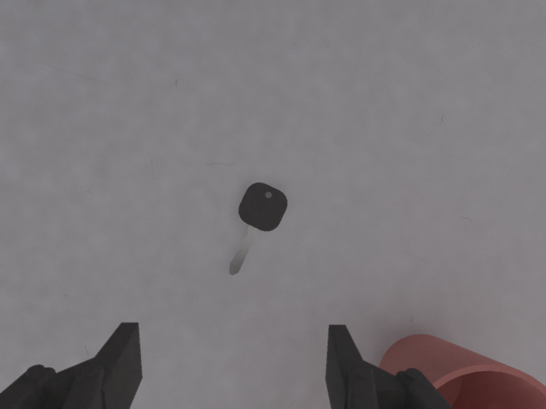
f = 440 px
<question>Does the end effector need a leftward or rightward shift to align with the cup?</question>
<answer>right</answer>
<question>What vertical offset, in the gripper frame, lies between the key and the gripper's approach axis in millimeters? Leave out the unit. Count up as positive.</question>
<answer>+13</answer>
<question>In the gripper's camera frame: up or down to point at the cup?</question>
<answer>down</answer>
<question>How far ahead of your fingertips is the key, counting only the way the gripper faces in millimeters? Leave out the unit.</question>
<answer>122</answer>
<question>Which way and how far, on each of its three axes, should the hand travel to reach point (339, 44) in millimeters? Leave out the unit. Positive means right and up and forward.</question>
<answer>[+58, +117, +154]</answer>
